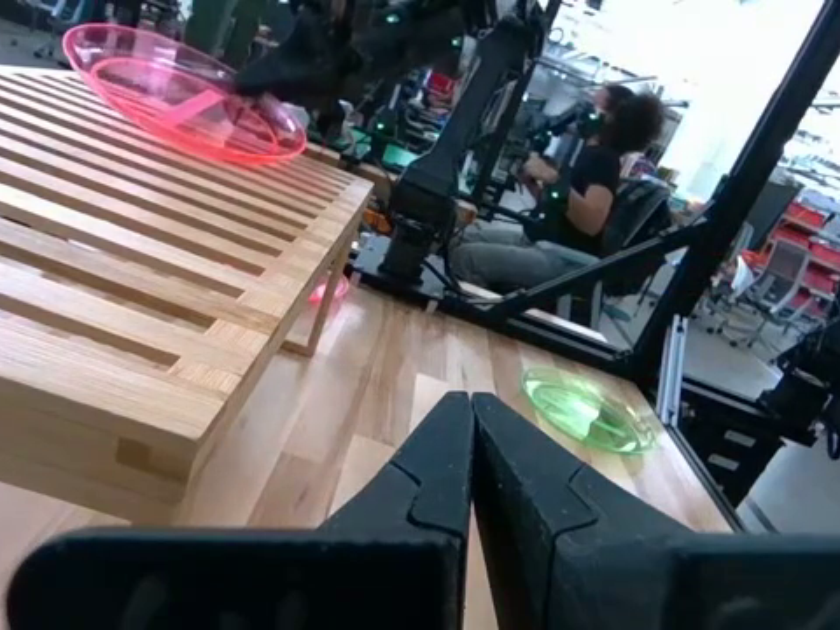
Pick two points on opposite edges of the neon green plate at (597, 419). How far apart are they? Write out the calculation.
Physical span ≈ 16.4 cm
Edge pixels: (525, 371), (644, 451)
Apparent span = sqrt((644 - 525)^2 + (451 - 371)^2) = 143 px
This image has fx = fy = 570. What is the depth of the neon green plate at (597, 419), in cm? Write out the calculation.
Distance = focal length * physical span / apparent span = 570 * 16.4 / 143 = 65.4 cm
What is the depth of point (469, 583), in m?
0.358
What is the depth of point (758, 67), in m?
4.407
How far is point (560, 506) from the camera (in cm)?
6.3
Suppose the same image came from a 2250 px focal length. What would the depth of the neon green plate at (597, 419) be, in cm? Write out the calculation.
Distance = focal length * physical span / apparent span = 2250 * 16.4 / 143 = 258.0 cm
